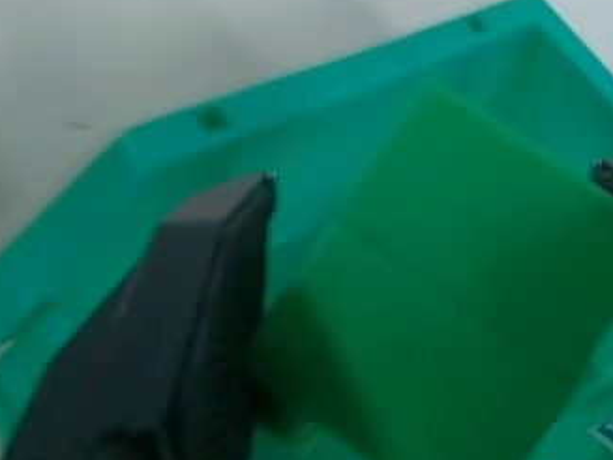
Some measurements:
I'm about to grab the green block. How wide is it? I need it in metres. 0.03
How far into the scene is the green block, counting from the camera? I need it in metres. 0.08
